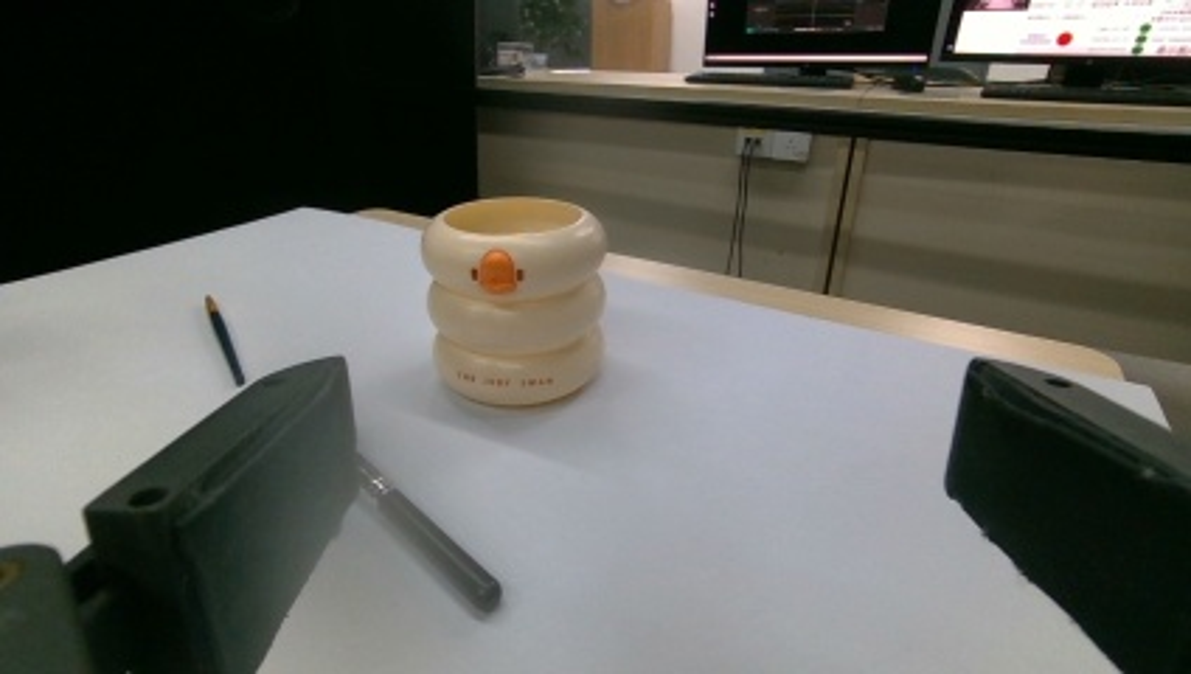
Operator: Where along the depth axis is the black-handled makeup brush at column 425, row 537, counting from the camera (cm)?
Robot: 24.3 centimetres.
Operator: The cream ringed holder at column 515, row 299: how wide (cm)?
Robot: 9.7 centimetres.
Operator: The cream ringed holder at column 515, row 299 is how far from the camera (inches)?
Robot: 12.1 inches.
